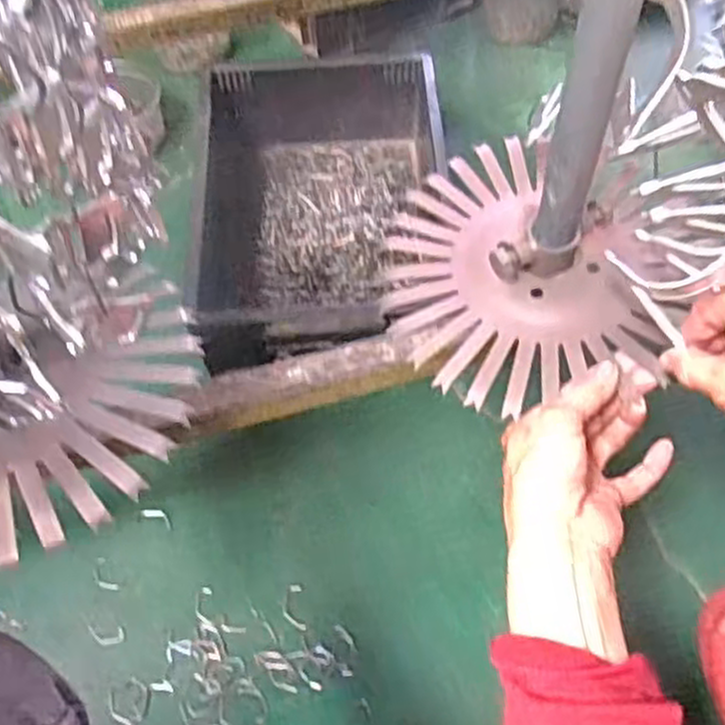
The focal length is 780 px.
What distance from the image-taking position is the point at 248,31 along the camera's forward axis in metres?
1.020

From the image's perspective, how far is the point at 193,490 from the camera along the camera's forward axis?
2.278 ft

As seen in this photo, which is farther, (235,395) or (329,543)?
(329,543)

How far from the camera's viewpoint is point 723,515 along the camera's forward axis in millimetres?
695

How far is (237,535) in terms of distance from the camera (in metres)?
0.675

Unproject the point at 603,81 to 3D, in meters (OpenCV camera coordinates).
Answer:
(0.110, -0.128, 0.352)

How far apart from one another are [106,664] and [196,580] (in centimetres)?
9.4

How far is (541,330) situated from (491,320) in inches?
1.17

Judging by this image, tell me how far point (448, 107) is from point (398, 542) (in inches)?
23.30

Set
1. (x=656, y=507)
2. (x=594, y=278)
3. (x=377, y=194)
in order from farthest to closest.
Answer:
(x=377, y=194) > (x=656, y=507) > (x=594, y=278)

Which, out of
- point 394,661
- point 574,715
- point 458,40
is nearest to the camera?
point 574,715

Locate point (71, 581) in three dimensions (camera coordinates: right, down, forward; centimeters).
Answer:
(-24.8, 18.7, 66.0)

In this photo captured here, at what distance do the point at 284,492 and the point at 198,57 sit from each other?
2.045ft

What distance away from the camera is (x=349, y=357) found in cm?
58.4

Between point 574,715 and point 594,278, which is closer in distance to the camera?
point 574,715

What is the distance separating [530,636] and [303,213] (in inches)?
20.97

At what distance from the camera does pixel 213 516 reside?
2.245 ft

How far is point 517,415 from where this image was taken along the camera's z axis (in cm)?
43.9

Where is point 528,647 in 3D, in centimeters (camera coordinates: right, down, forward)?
(7.6, 13.0, 35.4)

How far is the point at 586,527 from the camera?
1.248 feet

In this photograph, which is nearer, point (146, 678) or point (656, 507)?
point (146, 678)

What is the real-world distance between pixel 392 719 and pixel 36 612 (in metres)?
0.304

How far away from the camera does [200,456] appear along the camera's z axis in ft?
2.324
